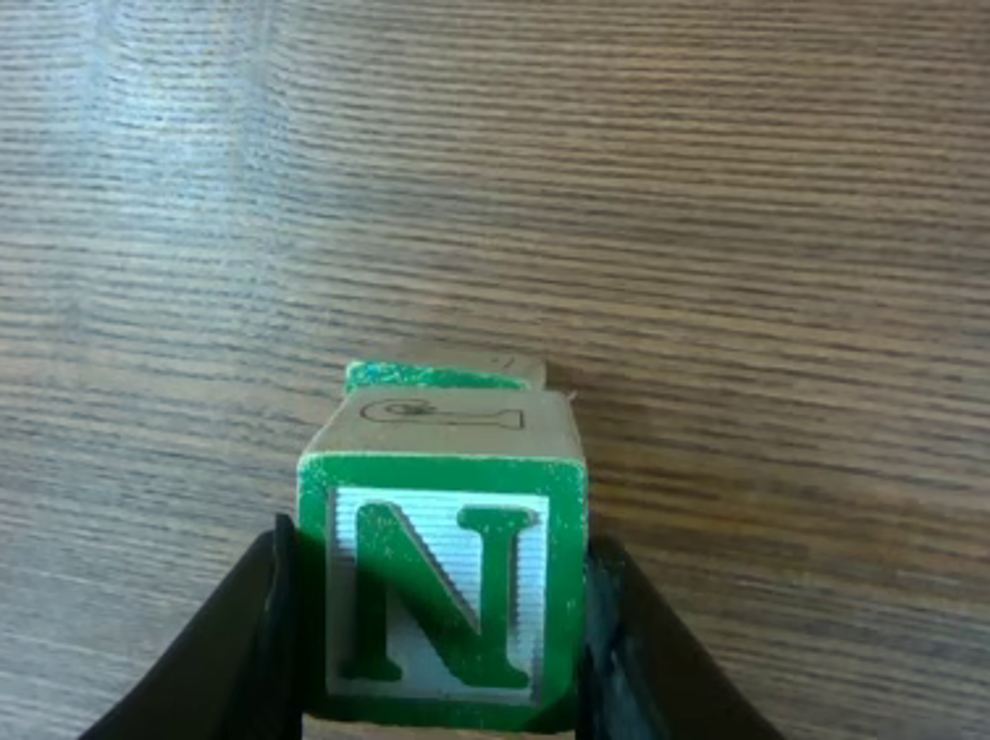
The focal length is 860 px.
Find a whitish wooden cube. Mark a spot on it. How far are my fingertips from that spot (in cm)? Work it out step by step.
Where the fingertips would meet: pixel (447, 577), depth ≈ 9.5 cm
Whitish wooden cube: pixel (442, 468), depth ≈ 9.0 cm
Ahead = object depth - fingertip depth = 9.0 - 9.5 = -0.5 cm
Right of the fingertips ≈ -0.1 cm
Down from the fingertips ≈ -1.3 cm
Distance = √(ahead² + right² + down²) = √((-0.5)² + (-0.1)² + (-1.3)²) = 1.4 cm
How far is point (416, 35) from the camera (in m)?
0.170
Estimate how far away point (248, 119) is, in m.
0.176
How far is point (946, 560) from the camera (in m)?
0.151
